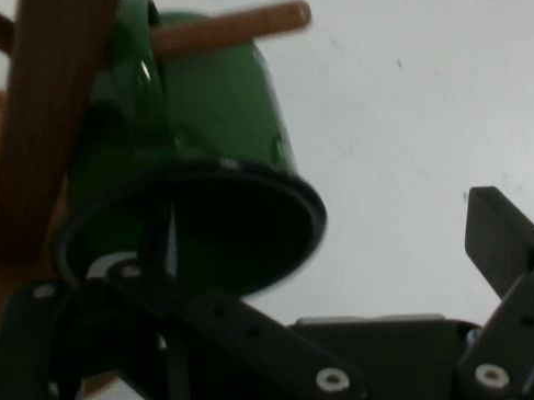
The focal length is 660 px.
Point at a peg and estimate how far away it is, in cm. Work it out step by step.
Pixel: (235, 25)
Opposite edges: (153, 44), (311, 13)
Span in pixels = √((311 - 153)² + (44 - 13)²) = 161 px
Actual span ≈ 4.4 cm
Distance = focal length × actual span / span in pixels = 660 × 4.4 / 161 = 18.0 cm
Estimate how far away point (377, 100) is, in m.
0.429
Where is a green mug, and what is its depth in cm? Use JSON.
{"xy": [216, 110], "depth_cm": 19.5}
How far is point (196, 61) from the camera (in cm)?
20.2
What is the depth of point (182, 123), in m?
0.189
